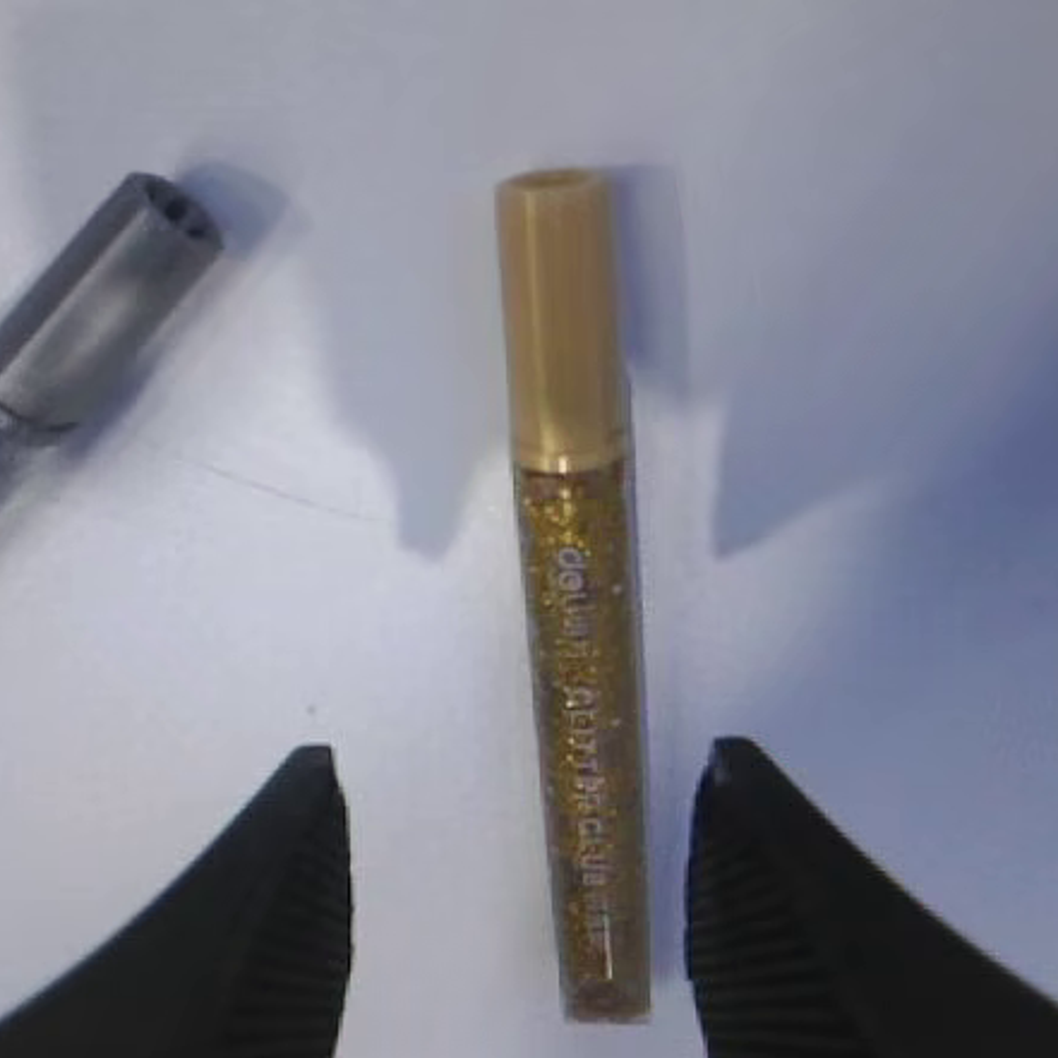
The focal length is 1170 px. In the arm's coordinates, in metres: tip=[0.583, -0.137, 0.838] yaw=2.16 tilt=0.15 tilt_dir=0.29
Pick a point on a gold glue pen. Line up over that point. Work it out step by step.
Gold glue pen: at (569, 648)
Spot straight below the gripper: (519, 604)
Error right in the image: about 0.007 m
Error up in the image: about -0.004 m
Image right, in the arm's axes = (cos(yaw), sin(yaw)) = (cos(2.16), sin(2.16)) = (-0.556, 0.831)
Image up, in the arm's axes = (-sin(yaw), cos(yaw)) = (-0.831, -0.556)
Move = error right * image right + error up * image up = 0.007 * (-0.556, 0.831) + (-0.004) * (-0.831, -0.556) = (-0.001, 0.008) m
Target = tip + move = (0.583, -0.137) + (-0.001, 0.008) = (0.582, -0.129) m
Length of the move = sqrt((-0.001)^2 + 0.008^2) = 0.008 m
Lined up already (within 0.02 m)? 0.008 < 0.02, so yes
